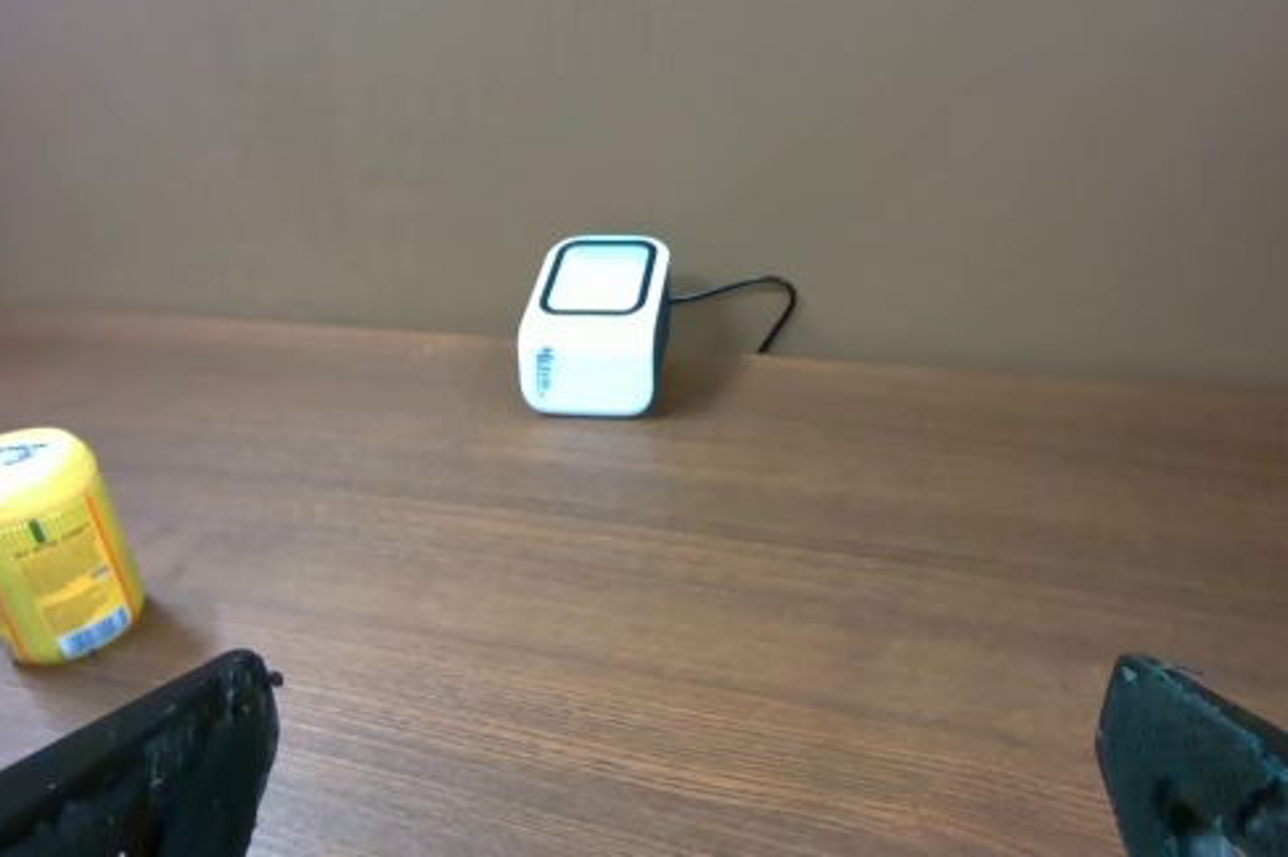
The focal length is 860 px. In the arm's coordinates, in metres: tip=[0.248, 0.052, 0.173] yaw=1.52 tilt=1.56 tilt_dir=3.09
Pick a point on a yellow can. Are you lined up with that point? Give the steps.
Yellow can: pixel (17, 490)
Going straight down, the gripper lands: below the picture
Gap right in the picture ≈ -0.271 m
Gap up in the picture ≈ 0.212 m
Picture right, in the arm's axes = (cos(yaw), sin(yaw)) = (cos(1.52), sin(1.52)) = (0.051, 0.999)
Picture up, in the arm's axes = (-sin(yaw), cos(yaw)) = (-0.999, 0.051)
Move = gap right * picture right + gap up * picture up = -0.271 * (0.051, 0.999) + 0.212 * (-0.999, 0.051) = (-0.226, -0.260) m
Goal = tip + move = (0.248, 0.052) + (-0.226, -0.260) = (0.022, -0.208) m
Distance to move = sqrt((-0.226)^2 + (-0.260)^2) = 0.344 m
Lined up (within 0.02 m)? 0.344 >= 0.02, so no
